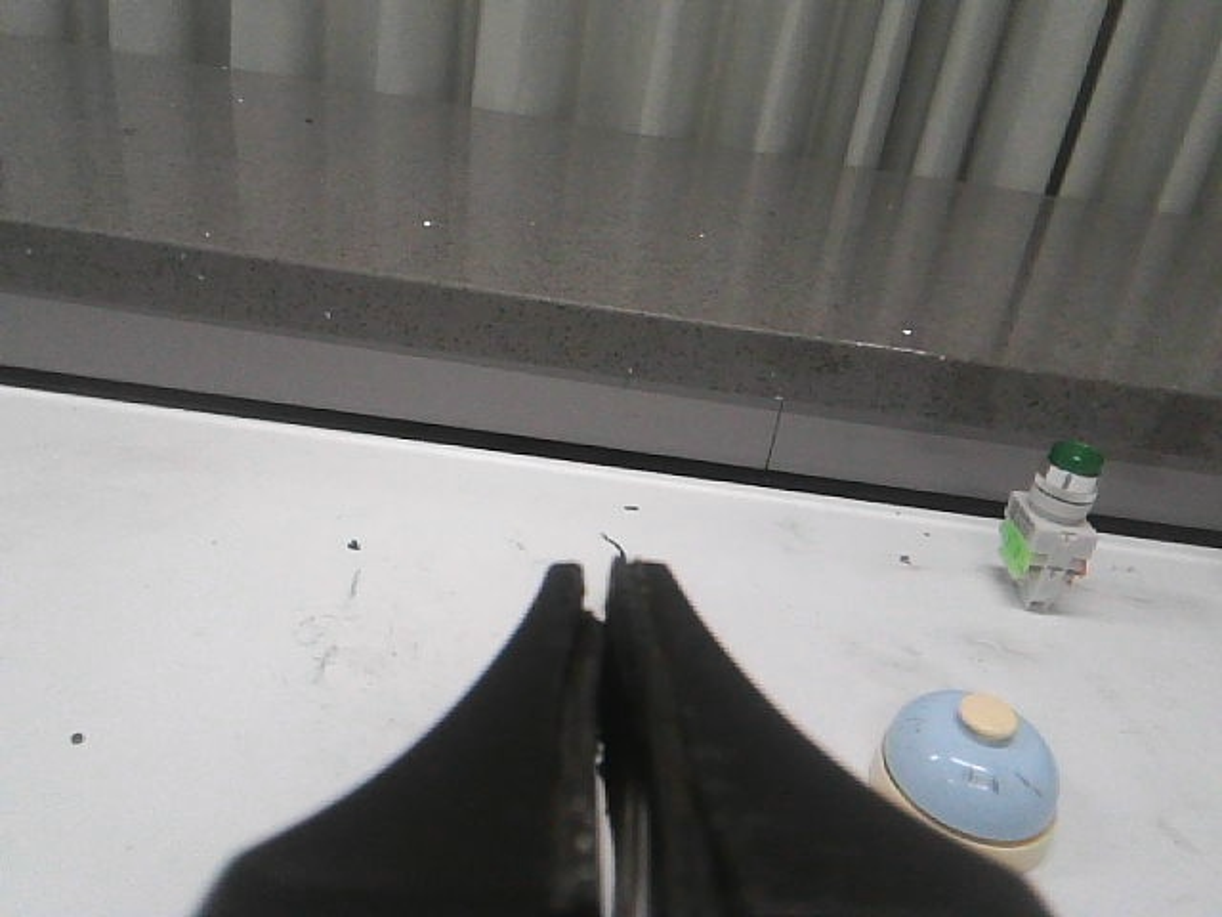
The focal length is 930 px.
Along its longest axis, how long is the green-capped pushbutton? 0.083 m
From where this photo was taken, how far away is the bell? 0.317 m
